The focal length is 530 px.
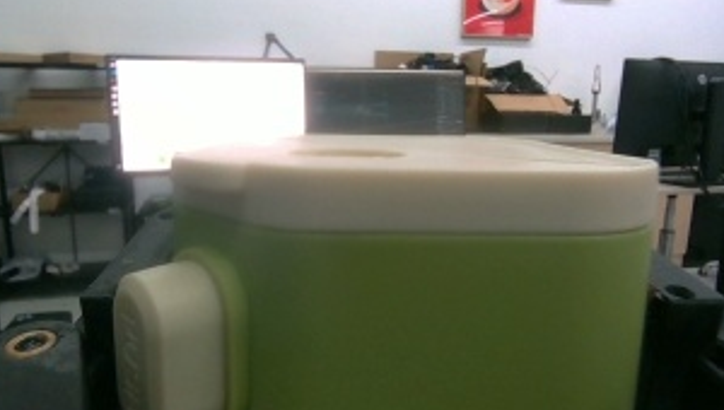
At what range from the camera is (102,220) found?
9.211 feet

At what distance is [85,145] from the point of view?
9.167 ft

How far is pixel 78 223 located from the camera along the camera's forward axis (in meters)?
2.804

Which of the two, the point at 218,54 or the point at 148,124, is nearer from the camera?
the point at 148,124

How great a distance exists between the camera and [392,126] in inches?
67.36

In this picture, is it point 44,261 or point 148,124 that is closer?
point 148,124

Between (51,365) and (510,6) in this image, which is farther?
(510,6)

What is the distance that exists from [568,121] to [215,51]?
194.8cm

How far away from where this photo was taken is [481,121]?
2.991m

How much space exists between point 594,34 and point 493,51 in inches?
27.08

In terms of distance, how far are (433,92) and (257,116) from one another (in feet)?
1.879

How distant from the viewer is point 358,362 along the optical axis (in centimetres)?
6.3

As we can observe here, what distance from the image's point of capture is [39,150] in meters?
2.744

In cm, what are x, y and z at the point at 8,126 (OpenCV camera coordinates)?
(-177.3, -39.3, 248.4)

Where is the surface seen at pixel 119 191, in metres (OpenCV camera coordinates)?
(-1.314, -0.072, 2.745)

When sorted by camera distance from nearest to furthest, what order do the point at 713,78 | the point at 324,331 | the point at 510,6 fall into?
the point at 324,331, the point at 713,78, the point at 510,6

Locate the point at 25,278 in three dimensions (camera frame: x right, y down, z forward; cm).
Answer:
(-173.5, 38.1, 256.9)

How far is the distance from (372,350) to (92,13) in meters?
3.068

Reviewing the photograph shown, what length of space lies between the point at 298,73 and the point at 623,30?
8.750ft

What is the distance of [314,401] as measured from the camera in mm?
64

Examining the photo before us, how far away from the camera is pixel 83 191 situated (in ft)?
8.787

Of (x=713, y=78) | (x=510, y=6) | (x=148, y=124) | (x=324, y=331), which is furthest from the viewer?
(x=510, y=6)

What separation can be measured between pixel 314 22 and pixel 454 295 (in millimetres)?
3045
